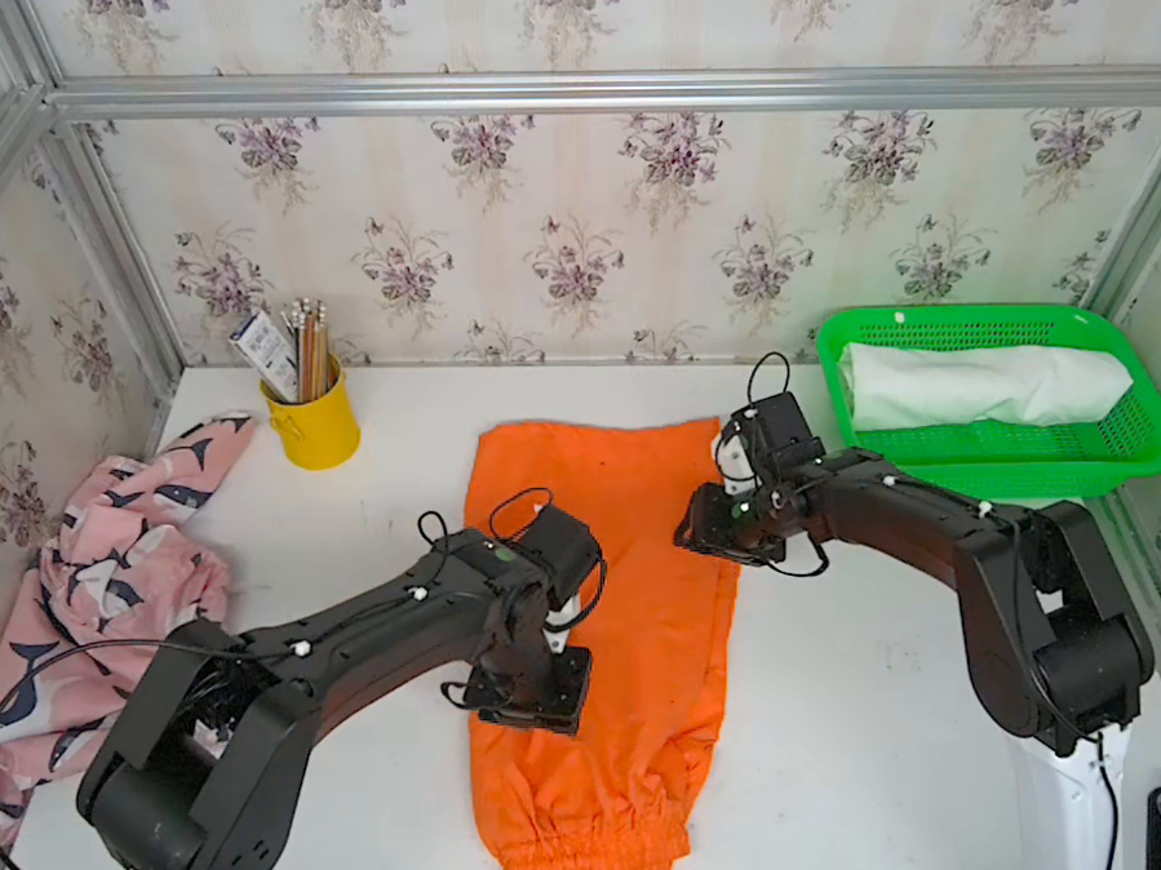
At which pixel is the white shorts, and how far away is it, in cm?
(881, 386), 112.7 cm
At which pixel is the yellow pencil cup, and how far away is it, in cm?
(320, 433), 106.5 cm
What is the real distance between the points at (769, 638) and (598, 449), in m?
0.313
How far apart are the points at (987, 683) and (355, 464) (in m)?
0.759
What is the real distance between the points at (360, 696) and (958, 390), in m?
0.845
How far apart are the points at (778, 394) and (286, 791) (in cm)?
55.5
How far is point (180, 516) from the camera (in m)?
1.055
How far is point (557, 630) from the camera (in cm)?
77.4
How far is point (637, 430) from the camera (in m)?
1.141
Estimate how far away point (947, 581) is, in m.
0.638
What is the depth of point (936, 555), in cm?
64.3
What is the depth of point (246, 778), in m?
0.453
